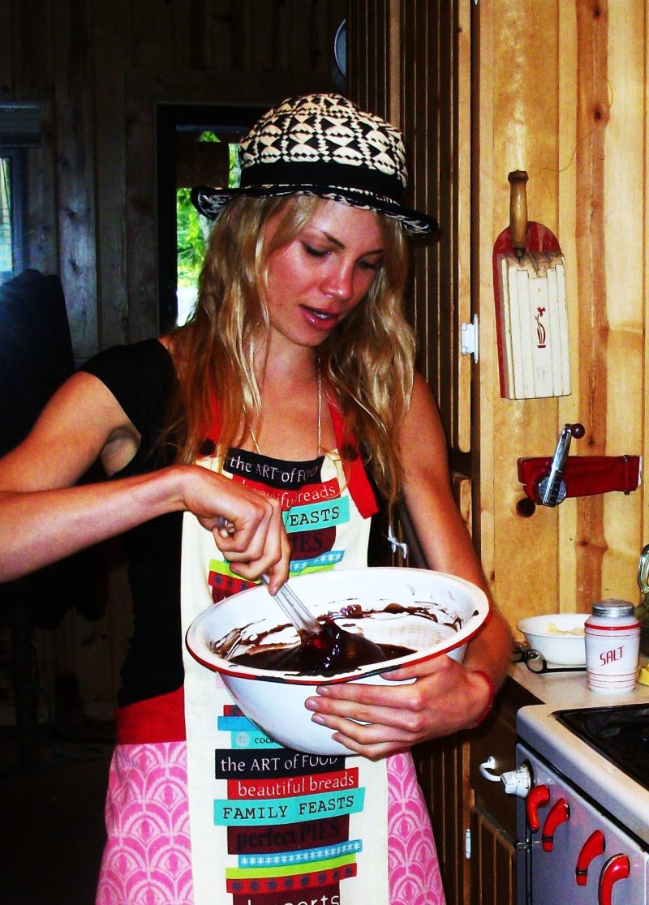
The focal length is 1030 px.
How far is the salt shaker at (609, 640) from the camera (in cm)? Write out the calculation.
Edges: (612, 600), (612, 694)
True size ~ 14.3 cm
Apparent size = 694 - 600 = 94 px
Depth = focal length * true size / apparent size = 1030 * 14.3 / 94 = 156.7 cm
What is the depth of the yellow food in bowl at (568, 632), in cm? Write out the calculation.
Edges: (547, 628), (584, 631)
True size ~ 6.4 cm
Apparent size = sqrt((584 - 547)**2 + (631 - 628)**2) = 37 px
Depth = focal length * true size / apparent size = 1030 * 6.4 / 37 = 178.2 cm
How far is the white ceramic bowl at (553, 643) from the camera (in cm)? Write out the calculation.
Edges: (517, 627), (584, 627)
True size ~ 11.2 cm
Apparent size = 584 - 517 = 67 px
Depth = focal length * true size / apparent size = 1030 * 11.2 / 67 = 172.2 cm
